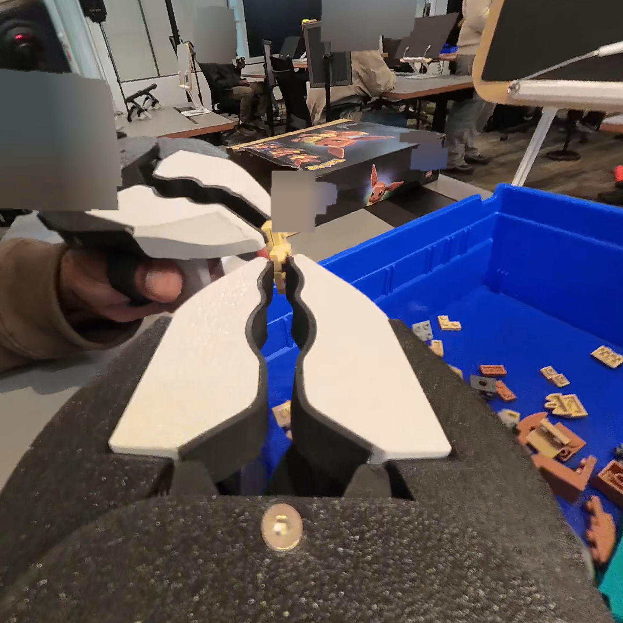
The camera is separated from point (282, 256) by 0.132 meters.
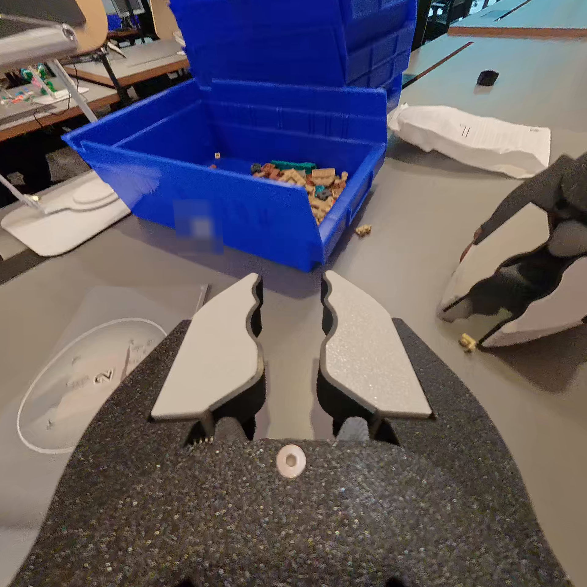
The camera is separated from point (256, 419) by 0.176 meters.
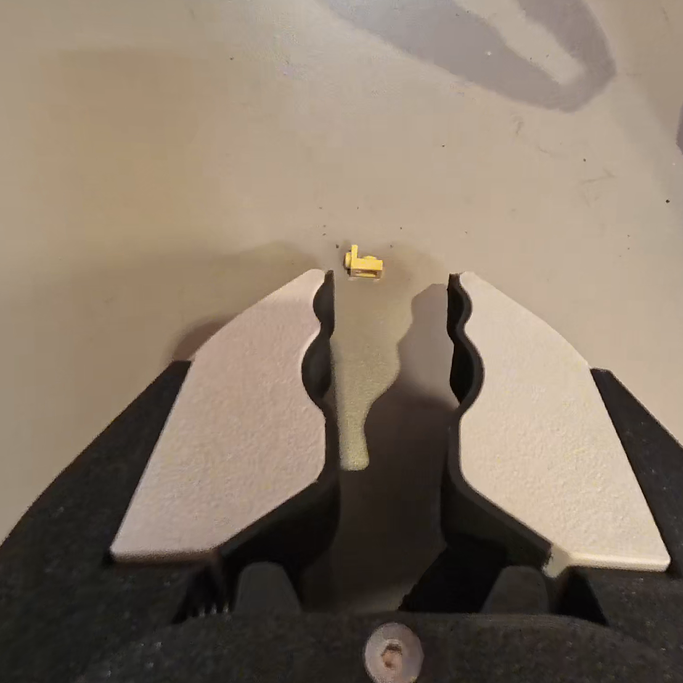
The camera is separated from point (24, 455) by 0.150 meters.
